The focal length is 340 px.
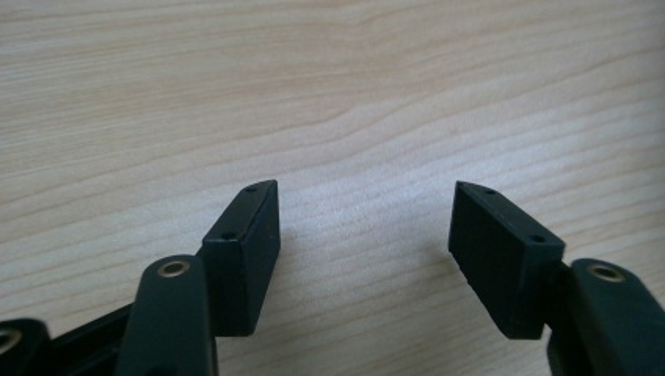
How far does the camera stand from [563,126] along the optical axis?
13.5 centimetres

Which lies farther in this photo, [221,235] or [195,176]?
[195,176]

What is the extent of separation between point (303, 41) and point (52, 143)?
0.109 meters

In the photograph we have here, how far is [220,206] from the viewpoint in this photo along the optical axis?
0.386 feet

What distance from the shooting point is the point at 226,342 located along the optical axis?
0.099 meters

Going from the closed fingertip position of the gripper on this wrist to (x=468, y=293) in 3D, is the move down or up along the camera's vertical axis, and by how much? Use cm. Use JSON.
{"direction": "down", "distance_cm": 2.7}

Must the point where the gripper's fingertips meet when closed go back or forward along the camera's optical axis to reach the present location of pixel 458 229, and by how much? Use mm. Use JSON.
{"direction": "back", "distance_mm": 21}

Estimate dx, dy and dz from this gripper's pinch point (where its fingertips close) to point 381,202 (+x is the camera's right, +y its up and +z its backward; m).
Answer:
(0.007, 0.001, -0.007)

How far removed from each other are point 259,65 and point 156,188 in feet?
0.221

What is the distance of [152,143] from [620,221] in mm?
171

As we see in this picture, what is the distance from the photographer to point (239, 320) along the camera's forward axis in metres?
0.071

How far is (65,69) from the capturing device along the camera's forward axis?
14.4 cm

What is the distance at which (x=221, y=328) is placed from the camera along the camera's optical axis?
71mm

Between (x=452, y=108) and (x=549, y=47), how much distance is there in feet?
0.205

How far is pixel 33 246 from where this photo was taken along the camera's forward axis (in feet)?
0.362

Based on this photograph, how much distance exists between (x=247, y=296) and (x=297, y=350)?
39 mm

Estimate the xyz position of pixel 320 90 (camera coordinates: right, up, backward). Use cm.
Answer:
(-0.4, 4.0, -14.1)

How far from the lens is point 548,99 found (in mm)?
141

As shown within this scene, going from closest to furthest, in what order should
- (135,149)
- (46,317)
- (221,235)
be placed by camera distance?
(221,235) → (46,317) → (135,149)

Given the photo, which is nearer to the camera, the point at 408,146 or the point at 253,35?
the point at 408,146

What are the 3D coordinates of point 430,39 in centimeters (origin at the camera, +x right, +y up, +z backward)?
(4.6, 6.8, -15.5)

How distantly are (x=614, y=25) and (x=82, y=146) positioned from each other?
0.789ft

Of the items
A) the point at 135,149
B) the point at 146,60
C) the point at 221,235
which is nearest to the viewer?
the point at 221,235

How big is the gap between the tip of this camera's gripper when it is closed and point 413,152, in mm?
32

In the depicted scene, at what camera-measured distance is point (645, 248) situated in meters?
0.113

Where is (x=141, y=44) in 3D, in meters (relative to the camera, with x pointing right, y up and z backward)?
(-0.085, 0.064, -0.151)

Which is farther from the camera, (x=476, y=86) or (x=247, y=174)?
(x=476, y=86)
